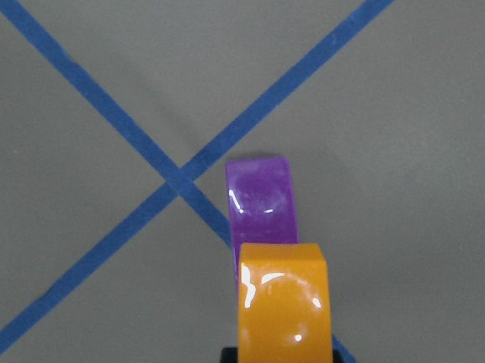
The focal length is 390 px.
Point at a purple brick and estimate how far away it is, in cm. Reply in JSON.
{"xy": [262, 200], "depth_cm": 18.4}
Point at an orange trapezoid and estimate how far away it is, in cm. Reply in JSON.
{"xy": [282, 304], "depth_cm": 13.7}
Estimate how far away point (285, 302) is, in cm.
13.7
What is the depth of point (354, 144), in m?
0.21
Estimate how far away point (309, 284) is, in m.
0.14
